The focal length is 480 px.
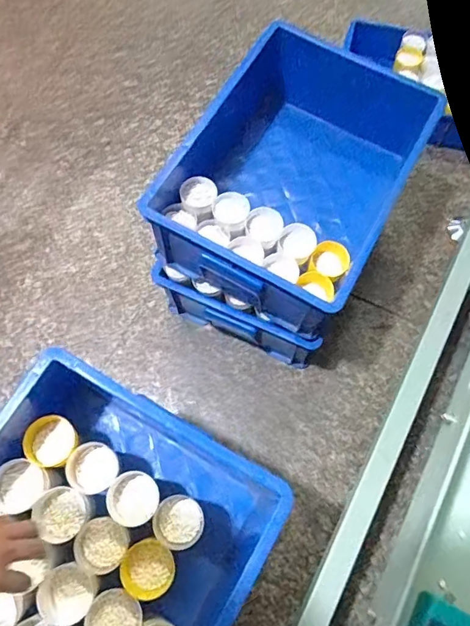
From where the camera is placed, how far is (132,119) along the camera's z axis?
123.5 centimetres

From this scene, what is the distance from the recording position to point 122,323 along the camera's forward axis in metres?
1.06

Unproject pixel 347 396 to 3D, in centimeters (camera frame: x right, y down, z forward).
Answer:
(23.0, 17.1, 99.0)

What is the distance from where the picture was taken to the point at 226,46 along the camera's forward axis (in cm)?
133.9

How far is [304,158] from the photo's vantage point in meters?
0.99

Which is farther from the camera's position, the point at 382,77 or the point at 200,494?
the point at 382,77

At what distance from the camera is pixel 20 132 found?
4.034 feet

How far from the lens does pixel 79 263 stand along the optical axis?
110.1 centimetres

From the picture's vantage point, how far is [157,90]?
1270 mm

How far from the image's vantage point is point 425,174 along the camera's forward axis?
1.18 meters

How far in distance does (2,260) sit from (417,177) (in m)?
1.00

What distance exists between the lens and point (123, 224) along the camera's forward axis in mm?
1139

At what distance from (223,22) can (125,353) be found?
1.01 metres

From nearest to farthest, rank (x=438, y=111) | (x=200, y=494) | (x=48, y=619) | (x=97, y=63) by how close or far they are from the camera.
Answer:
(x=48, y=619)
(x=200, y=494)
(x=438, y=111)
(x=97, y=63)

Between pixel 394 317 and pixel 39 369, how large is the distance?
2.499 ft

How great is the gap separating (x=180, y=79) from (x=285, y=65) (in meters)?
0.47

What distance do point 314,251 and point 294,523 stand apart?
19.96 inches

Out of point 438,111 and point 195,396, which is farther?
point 195,396

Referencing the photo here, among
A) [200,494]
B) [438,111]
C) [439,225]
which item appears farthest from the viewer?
[439,225]

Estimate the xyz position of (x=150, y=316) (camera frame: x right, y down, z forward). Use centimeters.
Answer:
(-18.5, 0.7, 106.0)

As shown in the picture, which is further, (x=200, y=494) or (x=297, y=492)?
(x=297, y=492)

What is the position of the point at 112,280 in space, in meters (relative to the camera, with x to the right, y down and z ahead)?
(-0.277, -0.074, 1.089)

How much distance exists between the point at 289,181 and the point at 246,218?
200 millimetres
